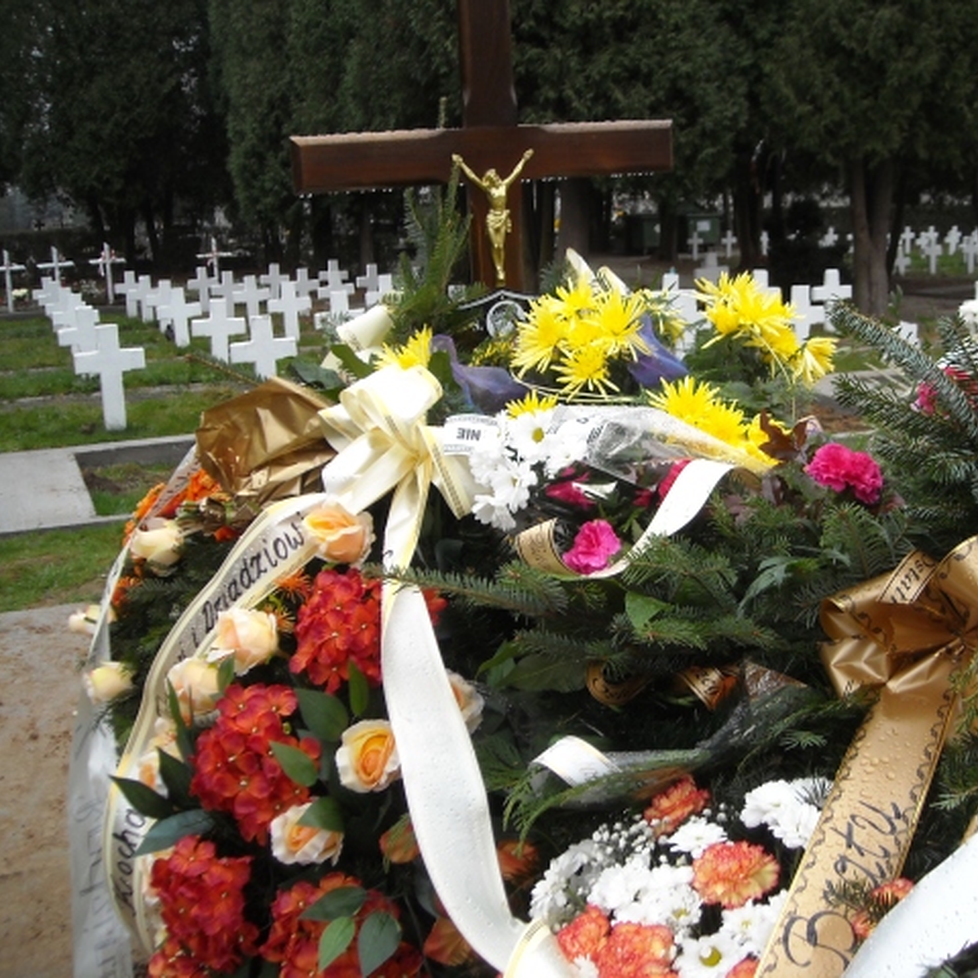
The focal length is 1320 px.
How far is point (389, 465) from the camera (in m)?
1.400
